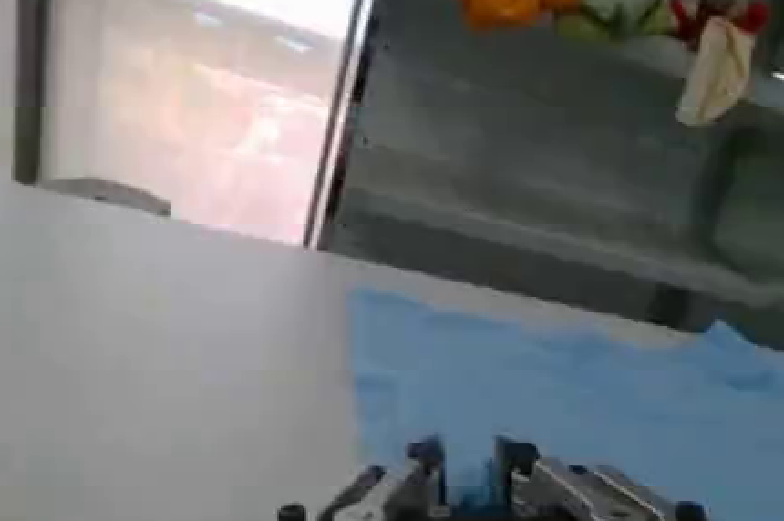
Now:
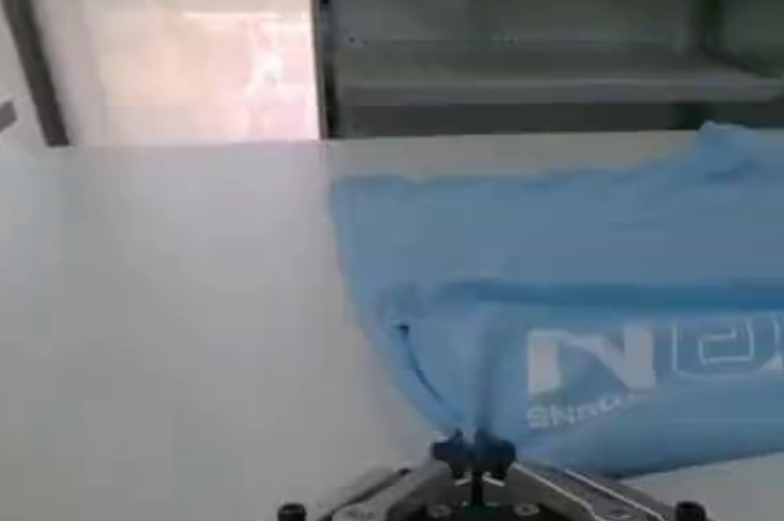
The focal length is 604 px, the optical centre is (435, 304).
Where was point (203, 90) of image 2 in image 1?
[198, 142]
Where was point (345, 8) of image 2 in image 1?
[369, 110]
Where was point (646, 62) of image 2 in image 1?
[645, 240]
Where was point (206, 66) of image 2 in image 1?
[209, 121]
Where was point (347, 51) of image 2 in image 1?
[358, 149]
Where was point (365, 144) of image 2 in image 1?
[373, 268]
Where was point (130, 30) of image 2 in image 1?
[142, 65]
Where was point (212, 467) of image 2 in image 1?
out of view
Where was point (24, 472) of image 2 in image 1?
out of view
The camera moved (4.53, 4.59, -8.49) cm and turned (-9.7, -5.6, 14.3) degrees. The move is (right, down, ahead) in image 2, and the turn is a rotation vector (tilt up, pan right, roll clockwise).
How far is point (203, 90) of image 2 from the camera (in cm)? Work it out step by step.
Match in image 1: (198, 142)
Lens distortion: small
With the camera's turn undone = (198, 142) rotated by (9.7, 5.6, -14.3) degrees = (207, 95)
Shift in y = 95 − 90 = 5 px, too small to triangulate
Depth ≈ 155.0 cm
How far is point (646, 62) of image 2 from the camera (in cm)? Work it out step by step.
Match in image 1: (645, 240)
Lens distortion: small
With the camera's turn undone = (645, 240) rotated by (9.7, 5.6, -14.3) degrees = (686, 67)
Shift in x = 686 − 646 = 40 px
Pixels from centre = 686 − 435 = 251 px
Depth = (focal length × move right − pixels from centre × move ahead) ÷ shift = (604 × 4.53 − 251 × (-8.49)) ÷ 40 = (2736.12 − (-2130.99)) ÷ 40 = 4867.11 ÷ 40 = 121.7 cm
